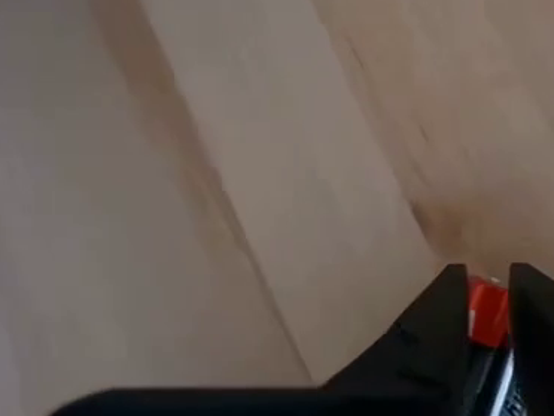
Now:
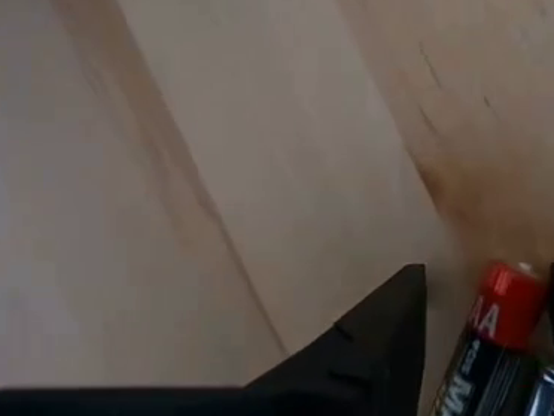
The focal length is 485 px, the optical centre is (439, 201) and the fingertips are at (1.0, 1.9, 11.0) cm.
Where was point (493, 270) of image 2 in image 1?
[471, 283]
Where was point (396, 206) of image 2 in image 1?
[394, 236]
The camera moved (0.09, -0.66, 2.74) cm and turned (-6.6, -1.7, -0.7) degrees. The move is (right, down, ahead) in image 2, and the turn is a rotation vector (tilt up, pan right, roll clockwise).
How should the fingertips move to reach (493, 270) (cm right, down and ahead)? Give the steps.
Same point in image 1: (471, 283)
Lens distortion: small
Corrected for the turn = (471, 283) rotated by (6.6, 1.7, 0.7) degrees = (484, 227)
Disparity in y = 227 - 270 = -43 px
Pixels from centre = 227 - 201 = 26 px
Depth = (focal length * move down - pixels from centre * move ahead) / disparity = (485 * (-0.66) - 26 * 2.74) / (-43) = (-320.1 - 71.24) / (-43) = -391.34 / (-43) = 9.1 cm
Right of the camera = (x - centre x) * depth / focal length = (493 - 439) * 9.1 / 485 = 1.0 cm
Down from the camera = (y - centre y) * depth / focal length = (270 - 201) * 9.1 / 485 = 1.3 cm
From the fingertips = (right, down, depth) - fingertips = (1.0, 1.3, 9.1) - (1.0, 1.9, 11.0) = (0.0, -0.6, -1.9) cm
Would the fingertips close on that exact spot? maybe
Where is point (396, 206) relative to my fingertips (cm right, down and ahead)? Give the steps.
Same point in image 1: (394, 236)
Lens distortion: small
Corrected for the turn = (394, 236) rotated by (6.6, 1.7, 0.7) degrees = (408, 180)
Disparity in y = 180 - 206 = -26 px
Pixels from centre = 180 - 201 = -21 px
Depth = (focal length * move down - pixels from centre * move ahead) / disparity = (485 * (-0.66) - (-21) * 2.74) / (-26) = (-320.1 - (-57.54)) / (-26) = -262.56 / (-26) = 10.1 cm
Right of the camera = (x - centre x) * depth / focal length = (396 - 439) * 10.1 / 485 = -0.9 cm
Down from the camera = (y - centre y) * depth / focal length = (206 - 201) * 10.1 / 485 = 0.1 cm
From the fingertips = (right, down, depth) - fingertips = (-0.9, 0.1, 10.1) - (1.0, 1.9, 11.0) = (-1.9, -1.8, -0.9) cm
Would the fingertips close on that exact spot? no
